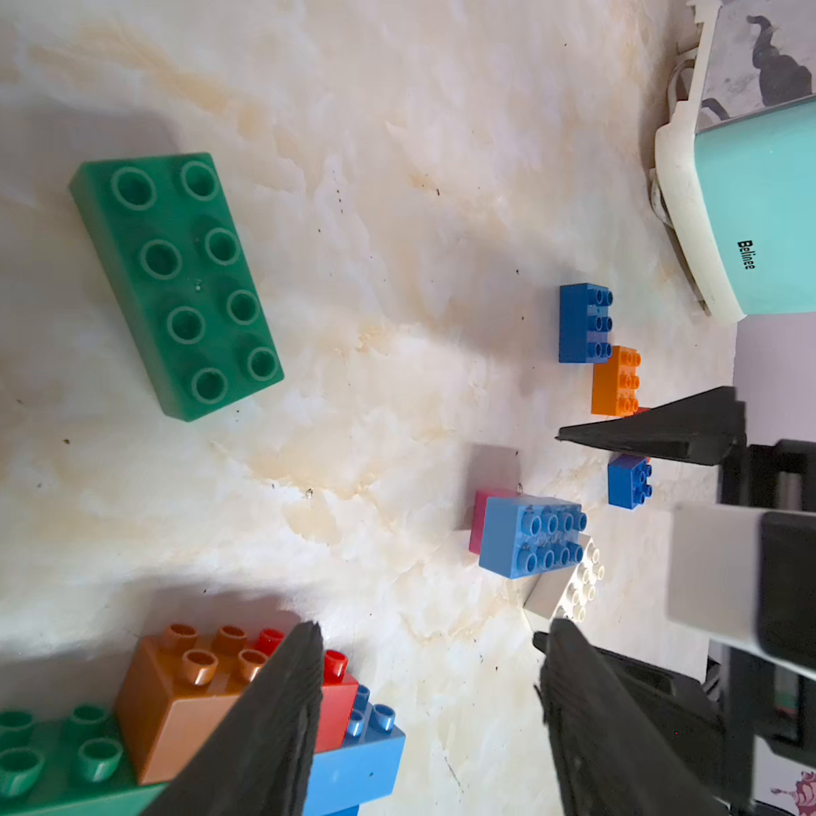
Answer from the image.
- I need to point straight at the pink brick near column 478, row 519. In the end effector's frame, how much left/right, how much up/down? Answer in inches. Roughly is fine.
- The sideways and vertical offset from the gripper's axis to the pink brick near column 478, row 519 is 1 in right and 3 in down.
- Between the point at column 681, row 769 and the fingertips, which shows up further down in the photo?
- The point at column 681, row 769 is further down in the photo.
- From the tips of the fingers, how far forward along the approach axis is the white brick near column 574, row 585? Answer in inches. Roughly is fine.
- Approximately 6 in.
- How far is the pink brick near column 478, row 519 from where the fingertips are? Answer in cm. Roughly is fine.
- About 15 cm.
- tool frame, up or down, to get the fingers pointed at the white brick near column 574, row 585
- In the tool frame, pointing straight at the white brick near column 574, row 585 requires the gripper to move down.
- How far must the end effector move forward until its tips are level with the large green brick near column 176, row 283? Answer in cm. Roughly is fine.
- I'd say 5 cm.
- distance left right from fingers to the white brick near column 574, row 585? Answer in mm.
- Something like 93 mm right.
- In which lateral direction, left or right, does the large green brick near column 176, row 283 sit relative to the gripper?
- The answer is left.
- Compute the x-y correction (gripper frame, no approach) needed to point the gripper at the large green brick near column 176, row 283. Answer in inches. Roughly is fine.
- Move the gripper 3 in left and 2 in up.
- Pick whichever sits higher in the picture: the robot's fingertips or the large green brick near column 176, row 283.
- In the picture, the large green brick near column 176, row 283 appears higher than the robot's fingertips.
